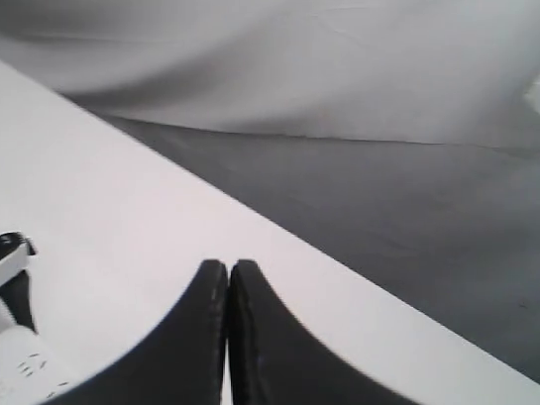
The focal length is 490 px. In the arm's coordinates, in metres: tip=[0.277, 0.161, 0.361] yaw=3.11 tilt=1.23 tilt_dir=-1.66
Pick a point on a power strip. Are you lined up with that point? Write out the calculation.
Power strip: at (12, 372)
Going straight down, the gripper lands: below the image
Gap right in the image ≈ -0.127 m
Gap up in the image ≈ 0.160 m
Image right, in the arm's axes = (cos(yaw), sin(yaw)) = (cos(3.11), sin(3.11)) = (-1.000, 0.032)
Image up, in the arm's axes = (-sin(yaw), cos(yaw)) = (-0.032, -1.000)
Move = gap right * image right + gap up * image up = -0.127 * (-1.000, 0.032) + 0.160 * (-0.032, -1.000) = (0.122, -0.164) m
New position = tip + move = (0.277, 0.161) + (0.122, -0.164) = (0.399, -0.003) m
Length of the move = sqrt(0.122^2 + (-0.164)^2) = 0.204 m
Lined up (within 0.02 m)? 0.204 >= 0.02, so no
